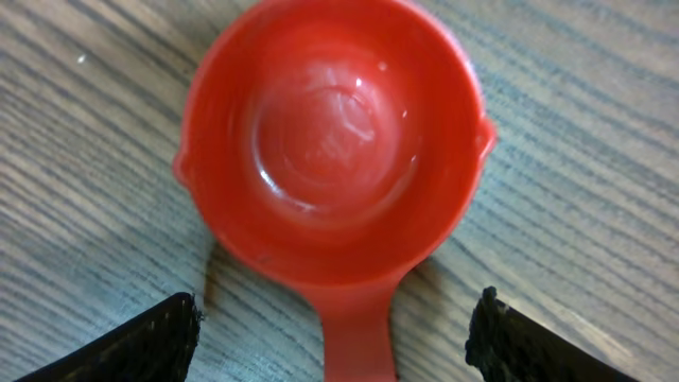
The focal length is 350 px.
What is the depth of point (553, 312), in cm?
11.7
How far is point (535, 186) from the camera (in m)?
0.111
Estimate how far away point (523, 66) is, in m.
0.107
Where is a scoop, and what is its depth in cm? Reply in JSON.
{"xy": [337, 132], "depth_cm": 9.8}
